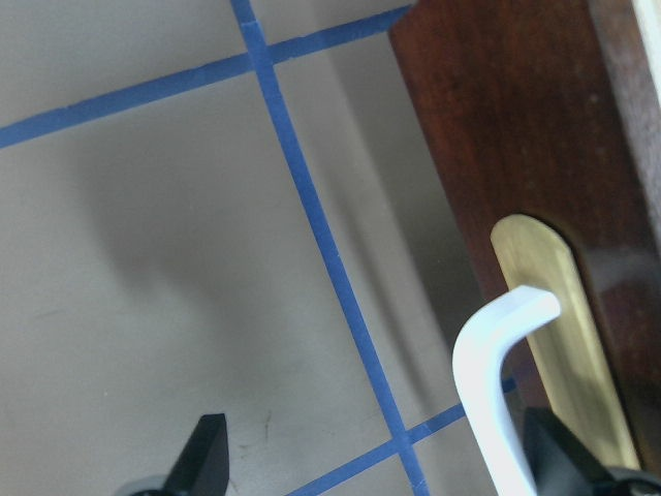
To be in line with the white curved handle, the fingertips should slide 4.5 cm right.
In the end effector frame, the vertical misalignment between the approach axis and the white curved handle is 4.1 cm up.
